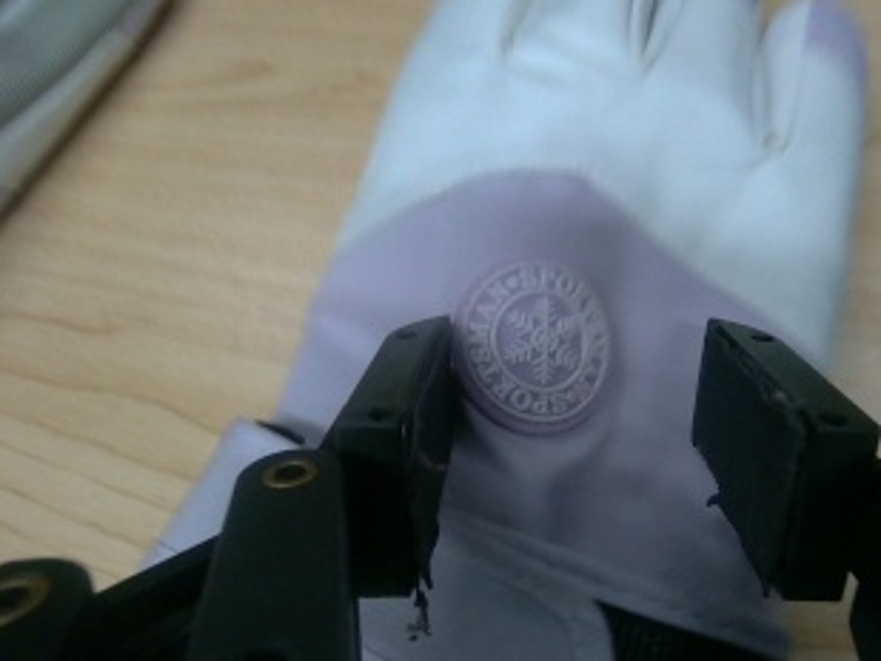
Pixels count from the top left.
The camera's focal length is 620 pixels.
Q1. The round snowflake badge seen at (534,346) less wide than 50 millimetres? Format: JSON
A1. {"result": true}

